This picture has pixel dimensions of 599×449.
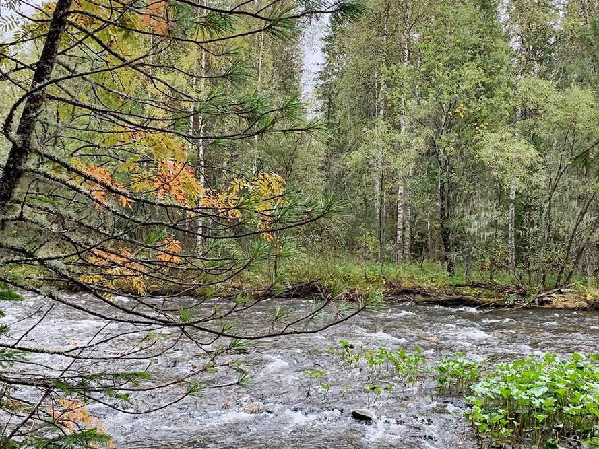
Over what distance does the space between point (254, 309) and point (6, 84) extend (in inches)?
309

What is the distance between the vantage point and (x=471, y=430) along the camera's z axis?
4.29 meters

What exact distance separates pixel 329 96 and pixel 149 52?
86.8ft

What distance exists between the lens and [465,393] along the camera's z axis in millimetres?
5295

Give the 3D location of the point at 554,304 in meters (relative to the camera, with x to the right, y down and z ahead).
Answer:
(6.90, 2.17, 11.67)

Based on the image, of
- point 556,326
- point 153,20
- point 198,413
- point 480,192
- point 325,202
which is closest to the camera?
point 325,202

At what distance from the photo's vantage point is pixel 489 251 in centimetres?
1801

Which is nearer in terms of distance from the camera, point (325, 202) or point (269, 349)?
point (325, 202)

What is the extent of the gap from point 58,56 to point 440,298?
11816mm

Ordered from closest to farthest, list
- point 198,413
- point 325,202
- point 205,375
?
point 325,202 < point 198,413 < point 205,375

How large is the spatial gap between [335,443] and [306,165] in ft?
44.2

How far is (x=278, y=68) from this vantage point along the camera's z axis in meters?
25.8

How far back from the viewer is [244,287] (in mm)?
9584

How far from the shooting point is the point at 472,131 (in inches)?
602

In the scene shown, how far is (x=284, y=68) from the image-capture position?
26.5 meters

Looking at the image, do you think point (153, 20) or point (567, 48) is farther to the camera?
point (567, 48)

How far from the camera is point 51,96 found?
5.57ft

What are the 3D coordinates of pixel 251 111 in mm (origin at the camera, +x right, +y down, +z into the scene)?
(-216, -512, 1987)

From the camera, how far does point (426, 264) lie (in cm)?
1709

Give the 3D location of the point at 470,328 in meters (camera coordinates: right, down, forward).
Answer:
(3.65, 2.21, 9.24)

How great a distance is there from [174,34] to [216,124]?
0.53 meters

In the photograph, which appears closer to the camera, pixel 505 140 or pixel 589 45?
pixel 505 140

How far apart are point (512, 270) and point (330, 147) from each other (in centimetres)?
1119
